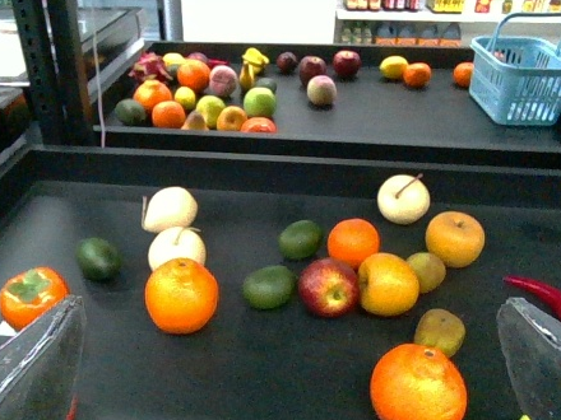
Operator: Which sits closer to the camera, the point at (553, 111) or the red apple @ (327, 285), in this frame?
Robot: The red apple @ (327, 285).
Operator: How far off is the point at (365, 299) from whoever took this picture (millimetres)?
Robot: 691 millimetres.
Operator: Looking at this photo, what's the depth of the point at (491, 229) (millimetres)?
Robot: 923 millimetres.
